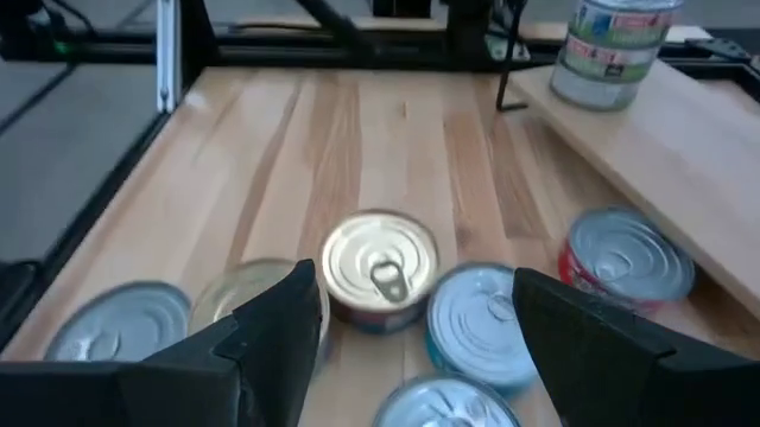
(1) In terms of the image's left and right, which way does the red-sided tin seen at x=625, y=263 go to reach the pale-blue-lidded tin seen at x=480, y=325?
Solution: left
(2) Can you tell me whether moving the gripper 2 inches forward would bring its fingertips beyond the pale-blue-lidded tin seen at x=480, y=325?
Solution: No.
